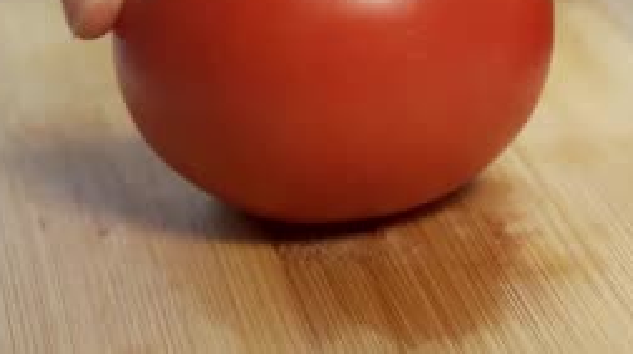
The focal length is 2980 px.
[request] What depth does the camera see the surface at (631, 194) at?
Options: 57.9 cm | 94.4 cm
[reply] 57.9 cm
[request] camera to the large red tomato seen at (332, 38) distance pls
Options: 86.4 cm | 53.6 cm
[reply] 53.6 cm
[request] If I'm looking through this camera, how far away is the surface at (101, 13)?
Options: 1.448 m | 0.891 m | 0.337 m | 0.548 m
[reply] 0.548 m
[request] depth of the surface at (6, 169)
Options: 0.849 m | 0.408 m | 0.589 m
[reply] 0.589 m
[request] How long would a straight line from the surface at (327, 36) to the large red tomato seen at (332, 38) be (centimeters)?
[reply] 0.1 cm
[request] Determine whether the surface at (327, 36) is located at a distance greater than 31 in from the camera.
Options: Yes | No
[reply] No
